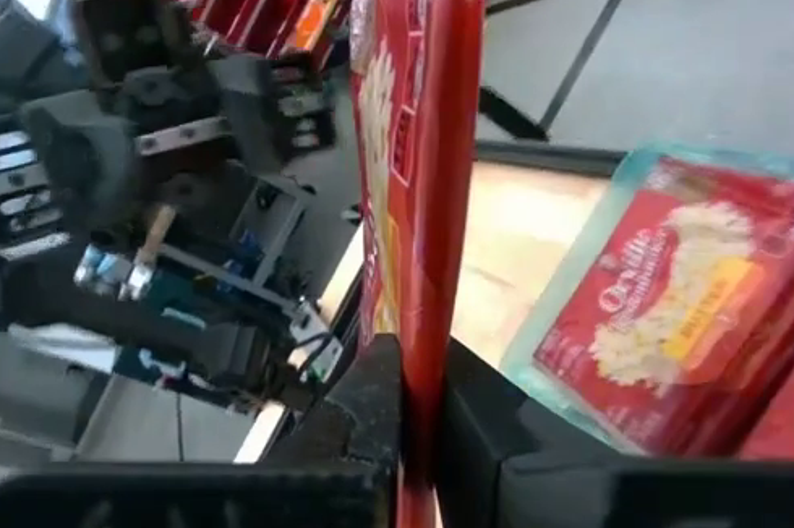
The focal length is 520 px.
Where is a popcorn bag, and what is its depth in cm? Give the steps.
Pixel: (713, 271)
Edge pixels: (606, 239), (793, 354)
Size in pixels = sqrt((793 - 606)^2 + (354 - 239)^2) = 220 px
Real size: about 11.4 cm
Depth = focal length * real size / size in pixels = 520 * 11.4 / 220 = 26.9 cm
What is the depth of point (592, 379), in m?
0.314
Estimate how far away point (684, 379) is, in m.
0.272
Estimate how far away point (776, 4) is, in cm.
131.7
